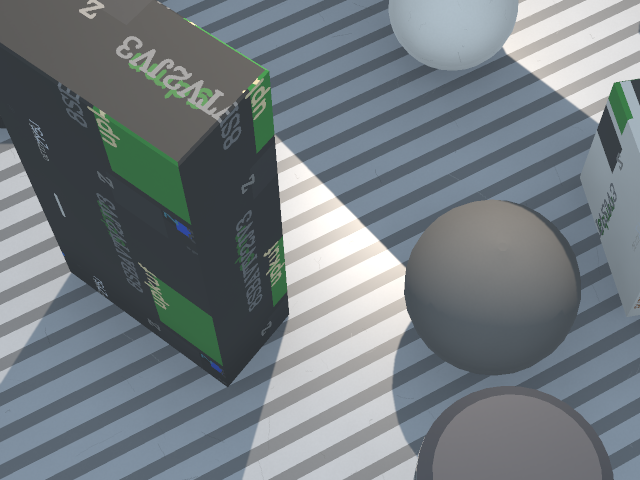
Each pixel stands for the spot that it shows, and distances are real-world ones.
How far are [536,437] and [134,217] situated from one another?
14.5 centimetres

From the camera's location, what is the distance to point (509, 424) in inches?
12.62

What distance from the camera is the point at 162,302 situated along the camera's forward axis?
1.425ft

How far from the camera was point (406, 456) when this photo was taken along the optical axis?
45.5 cm

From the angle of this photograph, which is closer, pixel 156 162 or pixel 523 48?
pixel 156 162

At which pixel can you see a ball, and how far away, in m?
(492, 287), 0.418 m

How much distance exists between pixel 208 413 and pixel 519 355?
124 millimetres

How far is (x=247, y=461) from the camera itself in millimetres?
454

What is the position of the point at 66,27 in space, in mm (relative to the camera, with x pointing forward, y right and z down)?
(340, -73, -61)

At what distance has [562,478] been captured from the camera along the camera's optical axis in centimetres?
31.3

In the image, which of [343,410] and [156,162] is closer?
[156,162]

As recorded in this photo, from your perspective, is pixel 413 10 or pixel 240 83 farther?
pixel 413 10

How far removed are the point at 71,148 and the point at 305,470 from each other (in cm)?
16.2

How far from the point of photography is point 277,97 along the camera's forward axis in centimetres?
53.3

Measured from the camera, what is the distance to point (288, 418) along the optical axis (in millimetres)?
462

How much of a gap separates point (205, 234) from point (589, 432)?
0.13 metres

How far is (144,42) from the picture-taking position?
0.34 meters

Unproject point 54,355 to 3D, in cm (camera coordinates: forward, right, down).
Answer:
(47.6, -10.7, 4.6)
